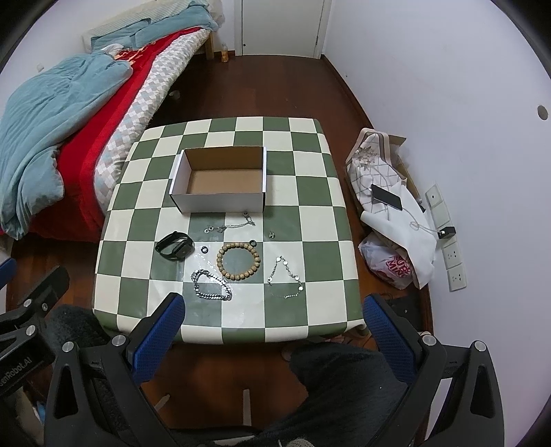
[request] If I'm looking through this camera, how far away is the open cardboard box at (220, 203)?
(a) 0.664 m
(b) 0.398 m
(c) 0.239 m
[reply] b
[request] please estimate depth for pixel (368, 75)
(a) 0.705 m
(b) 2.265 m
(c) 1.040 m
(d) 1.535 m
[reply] c
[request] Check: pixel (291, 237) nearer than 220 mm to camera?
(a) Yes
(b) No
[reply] b
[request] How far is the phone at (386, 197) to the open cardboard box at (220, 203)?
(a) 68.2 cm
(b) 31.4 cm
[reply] a
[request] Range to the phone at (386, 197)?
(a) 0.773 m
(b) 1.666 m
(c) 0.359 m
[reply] a
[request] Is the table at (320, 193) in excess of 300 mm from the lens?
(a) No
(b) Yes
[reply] b
